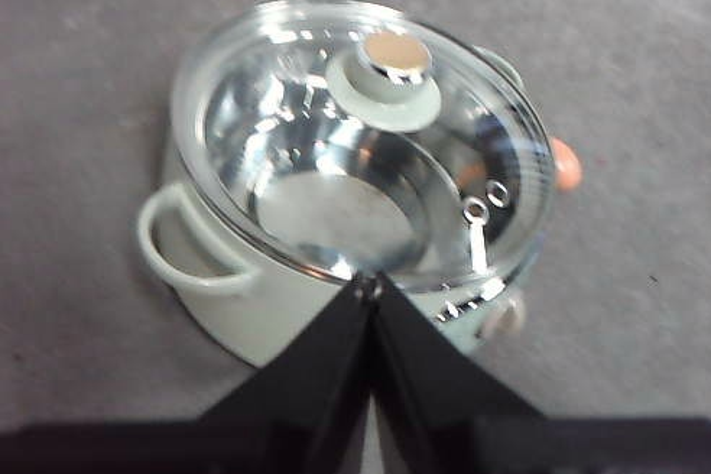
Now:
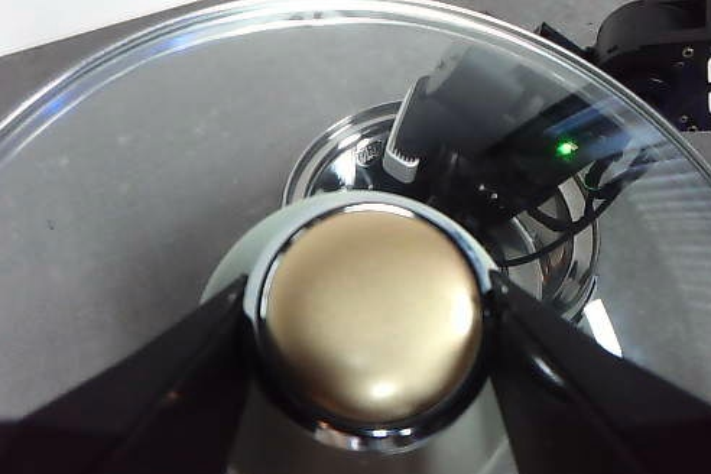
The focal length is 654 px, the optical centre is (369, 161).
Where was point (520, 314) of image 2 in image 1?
on the gripper
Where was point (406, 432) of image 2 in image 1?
moved
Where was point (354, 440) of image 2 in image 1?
moved
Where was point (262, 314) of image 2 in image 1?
moved
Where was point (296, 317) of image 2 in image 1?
moved
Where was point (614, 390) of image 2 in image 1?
on the gripper
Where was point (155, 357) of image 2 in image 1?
on the gripper
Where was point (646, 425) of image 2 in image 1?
on the gripper
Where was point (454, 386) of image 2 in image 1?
moved
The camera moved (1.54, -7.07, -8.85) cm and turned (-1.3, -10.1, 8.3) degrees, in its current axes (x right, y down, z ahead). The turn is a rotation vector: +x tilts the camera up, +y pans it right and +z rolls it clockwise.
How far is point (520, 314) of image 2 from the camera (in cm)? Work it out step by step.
In image 1: it moves with the camera, so can't triangulate
Estimated depth: about 10.8 cm
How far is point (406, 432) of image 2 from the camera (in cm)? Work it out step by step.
In image 1: it moved, so can't triangulate
Estimated depth: about 10.0 cm
